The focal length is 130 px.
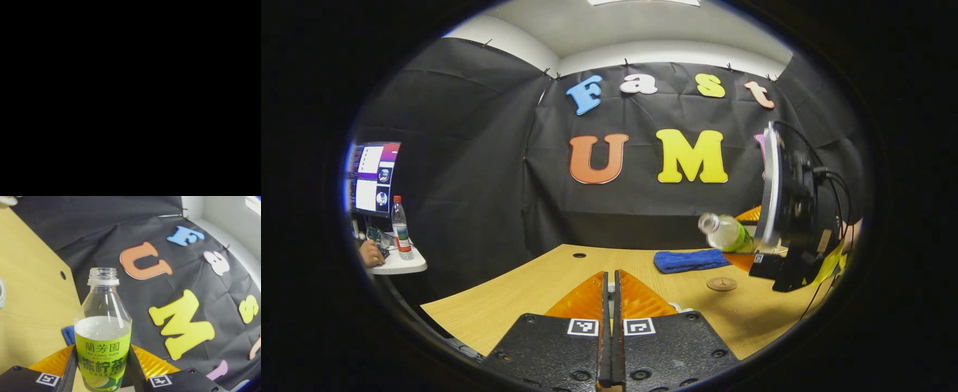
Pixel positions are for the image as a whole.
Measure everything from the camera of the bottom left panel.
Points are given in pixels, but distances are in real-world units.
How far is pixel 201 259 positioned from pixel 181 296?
456 mm

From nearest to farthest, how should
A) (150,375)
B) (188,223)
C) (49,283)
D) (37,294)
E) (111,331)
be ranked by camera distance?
(150,375) → (111,331) → (37,294) → (49,283) → (188,223)

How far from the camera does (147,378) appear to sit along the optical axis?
0.242 ft

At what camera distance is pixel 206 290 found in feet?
2.36

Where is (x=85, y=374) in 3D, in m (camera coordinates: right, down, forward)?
(-0.045, 0.107, 0.111)

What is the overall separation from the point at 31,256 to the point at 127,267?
560 millimetres

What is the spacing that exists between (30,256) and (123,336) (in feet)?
1.78

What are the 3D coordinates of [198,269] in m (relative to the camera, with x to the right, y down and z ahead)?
(0.504, -0.194, 0.807)

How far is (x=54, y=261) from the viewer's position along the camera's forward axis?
2.005 ft

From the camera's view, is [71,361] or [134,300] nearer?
[71,361]

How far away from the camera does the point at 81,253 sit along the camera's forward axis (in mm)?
857

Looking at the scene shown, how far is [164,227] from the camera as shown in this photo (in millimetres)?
1065

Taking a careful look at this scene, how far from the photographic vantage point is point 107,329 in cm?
10.0

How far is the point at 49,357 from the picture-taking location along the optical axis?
8.5cm

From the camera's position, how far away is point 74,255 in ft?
2.79

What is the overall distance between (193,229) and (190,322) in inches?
44.58

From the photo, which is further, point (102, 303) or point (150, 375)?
point (102, 303)
